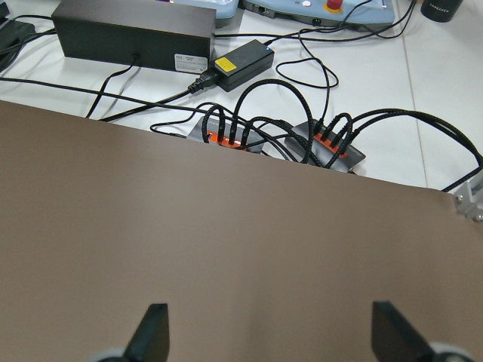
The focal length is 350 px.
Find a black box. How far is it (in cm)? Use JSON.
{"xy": [170, 37], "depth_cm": 49.0}
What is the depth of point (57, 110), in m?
0.46
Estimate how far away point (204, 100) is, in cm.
51.2
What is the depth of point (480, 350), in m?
0.28
